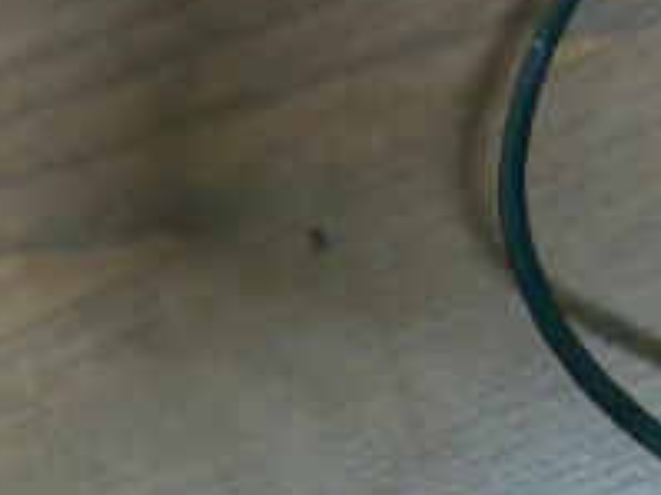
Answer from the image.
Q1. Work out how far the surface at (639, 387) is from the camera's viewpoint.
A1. roughly 210 millimeters

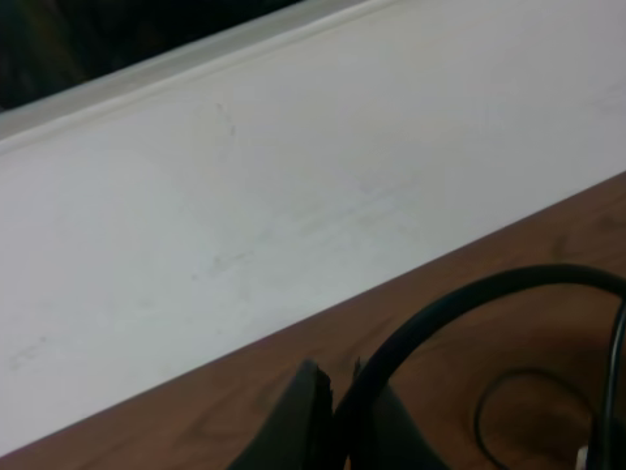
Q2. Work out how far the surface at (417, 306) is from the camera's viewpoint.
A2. roughly 566 millimeters

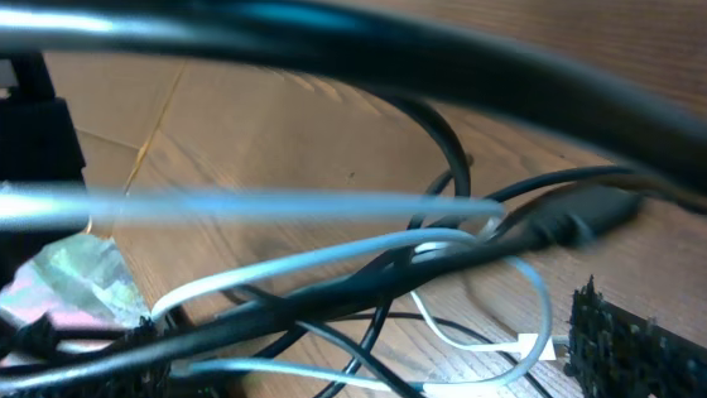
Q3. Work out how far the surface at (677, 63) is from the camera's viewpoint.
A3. roughly 285 millimeters

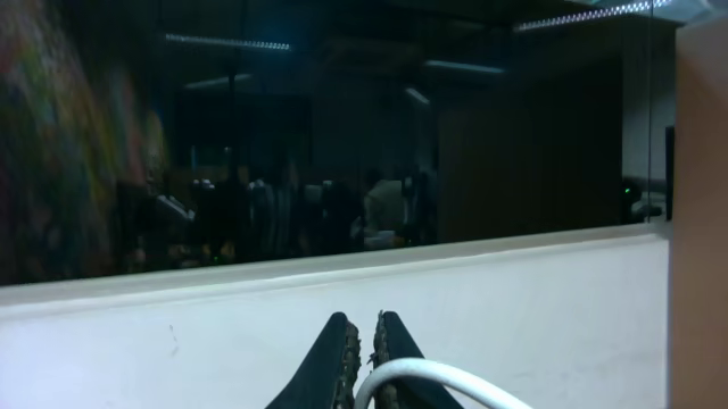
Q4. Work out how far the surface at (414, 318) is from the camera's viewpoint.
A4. roughly 550 millimeters

